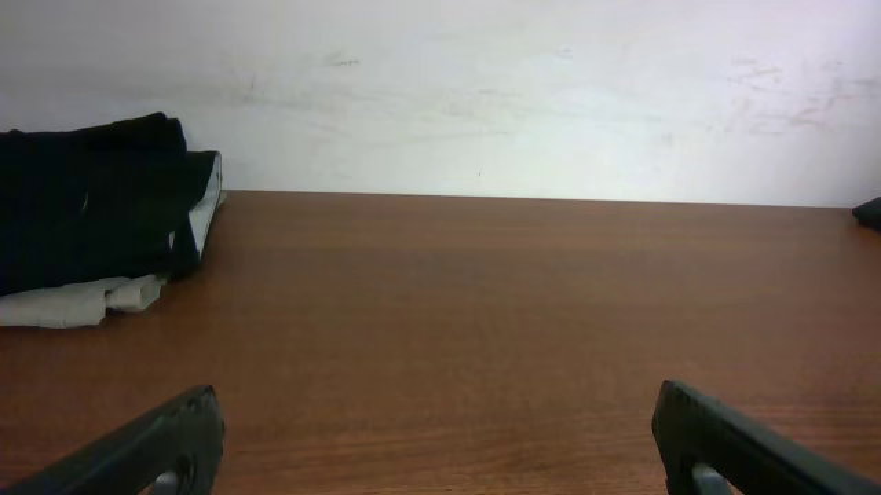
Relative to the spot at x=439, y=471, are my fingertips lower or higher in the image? The fingertips are higher in the image.
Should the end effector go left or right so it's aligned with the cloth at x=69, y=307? Hmm, left.
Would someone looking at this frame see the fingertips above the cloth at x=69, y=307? No.
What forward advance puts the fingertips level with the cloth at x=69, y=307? About 21.3 centimeters, forward only.
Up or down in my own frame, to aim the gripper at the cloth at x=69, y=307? You'd move down.
